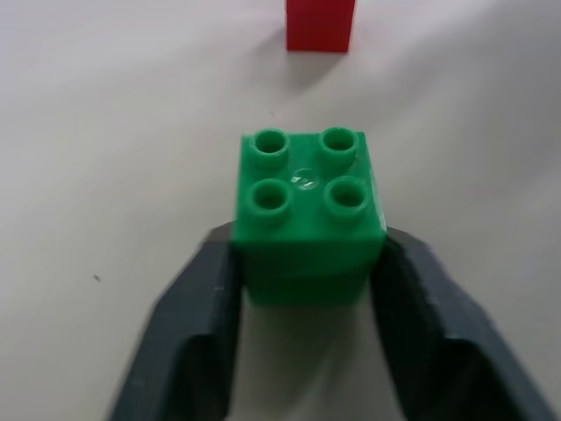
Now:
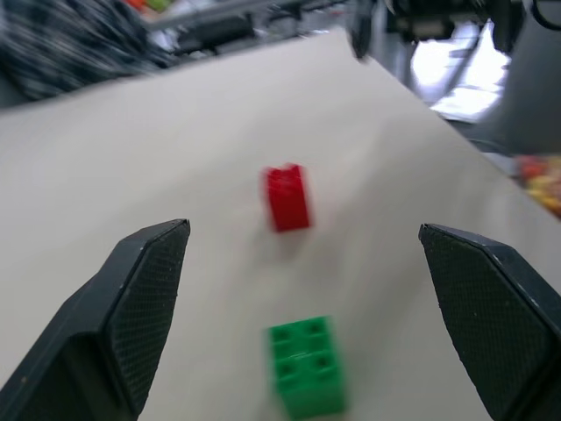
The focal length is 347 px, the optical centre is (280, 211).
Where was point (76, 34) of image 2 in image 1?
out of view
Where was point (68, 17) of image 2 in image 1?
out of view
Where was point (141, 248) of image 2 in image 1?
on the gripper
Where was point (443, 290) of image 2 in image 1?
on the gripper
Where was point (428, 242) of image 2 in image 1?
on the gripper
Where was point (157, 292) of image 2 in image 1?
on the gripper
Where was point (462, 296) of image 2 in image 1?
on the gripper
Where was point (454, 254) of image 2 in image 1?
on the gripper
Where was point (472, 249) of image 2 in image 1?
on the gripper
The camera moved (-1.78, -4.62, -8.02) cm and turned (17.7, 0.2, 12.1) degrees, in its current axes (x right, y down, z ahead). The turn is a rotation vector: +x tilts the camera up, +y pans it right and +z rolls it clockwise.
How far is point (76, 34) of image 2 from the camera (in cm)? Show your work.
Match in image 1: out of view, so can't triangulate
Depth ≈ 89.3 cm
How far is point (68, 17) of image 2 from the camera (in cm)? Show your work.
Match in image 1: out of view, so can't triangulate
Depth ≈ 87.2 cm
